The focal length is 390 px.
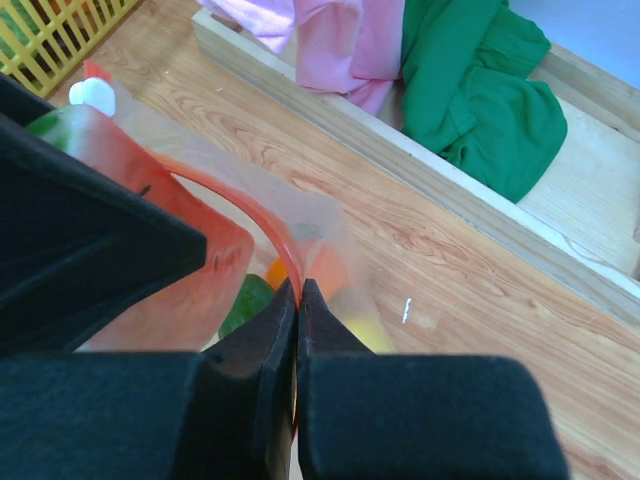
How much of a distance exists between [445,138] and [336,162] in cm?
11.7

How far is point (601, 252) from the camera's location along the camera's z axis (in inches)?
16.74

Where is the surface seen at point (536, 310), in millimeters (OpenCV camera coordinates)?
(229, 76, 402)

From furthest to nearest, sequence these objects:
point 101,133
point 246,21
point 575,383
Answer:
point 575,383 > point 246,21 > point 101,133

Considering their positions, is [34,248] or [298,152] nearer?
[34,248]

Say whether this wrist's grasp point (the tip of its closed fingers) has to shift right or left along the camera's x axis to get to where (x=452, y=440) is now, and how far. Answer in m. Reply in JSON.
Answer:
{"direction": "right", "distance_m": 0.017}

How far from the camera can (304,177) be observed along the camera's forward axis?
1.388ft

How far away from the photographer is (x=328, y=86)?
1.208 feet

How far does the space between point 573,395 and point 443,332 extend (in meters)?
0.141

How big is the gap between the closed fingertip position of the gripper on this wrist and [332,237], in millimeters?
249

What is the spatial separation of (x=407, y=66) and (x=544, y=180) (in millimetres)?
206

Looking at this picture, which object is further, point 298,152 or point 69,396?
point 298,152

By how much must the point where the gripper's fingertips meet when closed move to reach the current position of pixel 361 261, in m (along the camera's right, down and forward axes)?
(0.052, 0.005, 0.251)

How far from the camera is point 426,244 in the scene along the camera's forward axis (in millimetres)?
413

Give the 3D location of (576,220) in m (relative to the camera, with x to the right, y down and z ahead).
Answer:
(0.292, -0.019, 0.434)

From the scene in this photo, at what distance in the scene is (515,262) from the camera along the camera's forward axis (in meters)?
0.416

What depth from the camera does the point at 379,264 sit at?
1.316 feet

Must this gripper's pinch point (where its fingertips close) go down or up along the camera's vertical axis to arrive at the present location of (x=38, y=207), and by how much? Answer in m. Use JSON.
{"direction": "up", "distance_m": 0.025}

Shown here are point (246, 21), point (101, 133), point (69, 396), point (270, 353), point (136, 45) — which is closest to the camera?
point (69, 396)

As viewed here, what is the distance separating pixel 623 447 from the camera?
14.55 inches

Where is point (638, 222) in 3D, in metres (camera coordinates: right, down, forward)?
(0.368, -0.017, 0.440)

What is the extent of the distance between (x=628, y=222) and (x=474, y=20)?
0.939 feet

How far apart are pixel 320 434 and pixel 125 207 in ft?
0.258

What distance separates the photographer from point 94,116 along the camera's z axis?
0.102 m

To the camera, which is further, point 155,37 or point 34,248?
point 155,37

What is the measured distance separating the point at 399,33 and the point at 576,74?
239 millimetres

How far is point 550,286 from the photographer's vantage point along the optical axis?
1.351 feet
